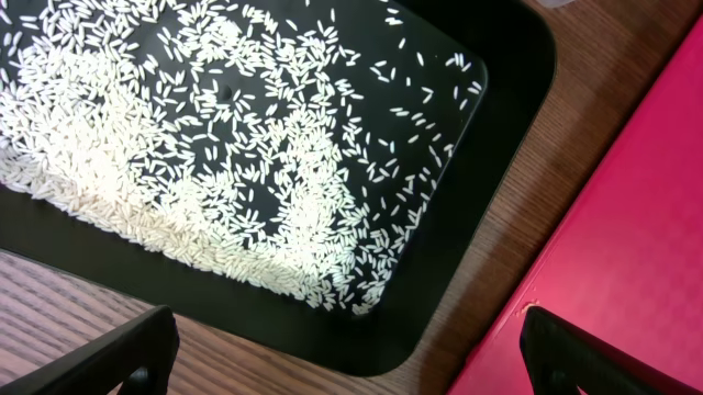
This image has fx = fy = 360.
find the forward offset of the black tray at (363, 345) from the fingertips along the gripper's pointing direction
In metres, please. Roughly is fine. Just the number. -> 0.06
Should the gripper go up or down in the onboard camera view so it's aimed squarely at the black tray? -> down
